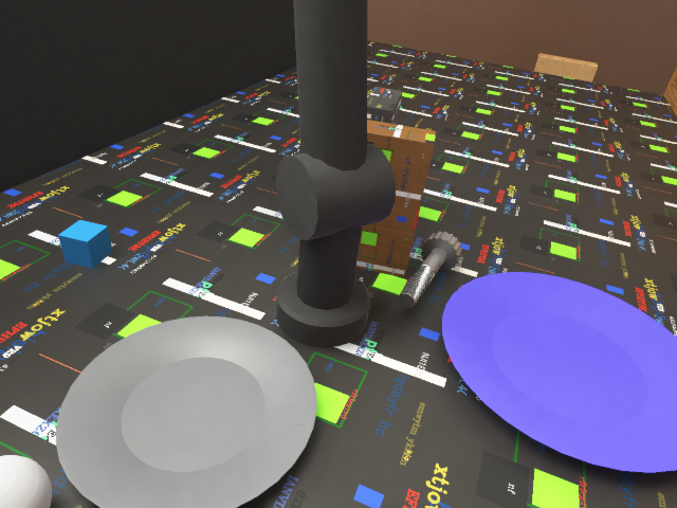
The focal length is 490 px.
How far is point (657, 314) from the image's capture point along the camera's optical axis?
0.591 m

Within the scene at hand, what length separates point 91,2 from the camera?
752 mm

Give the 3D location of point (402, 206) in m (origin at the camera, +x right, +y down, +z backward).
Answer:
(0.072, -0.053, -0.550)

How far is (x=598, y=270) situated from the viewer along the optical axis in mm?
660

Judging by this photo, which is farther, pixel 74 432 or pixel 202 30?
pixel 202 30

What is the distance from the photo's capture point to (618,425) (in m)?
0.440

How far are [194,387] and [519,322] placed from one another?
0.351 meters

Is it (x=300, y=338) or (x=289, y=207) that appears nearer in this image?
(x=289, y=207)

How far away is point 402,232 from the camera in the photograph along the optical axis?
567 mm

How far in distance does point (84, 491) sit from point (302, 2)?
378 mm

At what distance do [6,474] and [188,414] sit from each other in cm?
13.3

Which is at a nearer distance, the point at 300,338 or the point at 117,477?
the point at 117,477

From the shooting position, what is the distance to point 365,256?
59.6 centimetres

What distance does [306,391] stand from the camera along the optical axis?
0.425 m

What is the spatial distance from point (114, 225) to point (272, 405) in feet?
1.169

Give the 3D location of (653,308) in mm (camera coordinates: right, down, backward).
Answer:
(384, 67, -601)

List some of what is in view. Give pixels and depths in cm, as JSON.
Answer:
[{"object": "bolt", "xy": [438, 255], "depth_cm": 59.0}, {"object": "cube", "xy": [86, 243], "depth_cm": 53.9}, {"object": "plate", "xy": [186, 416], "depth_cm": 40.5}]

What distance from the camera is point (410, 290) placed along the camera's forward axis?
527 millimetres
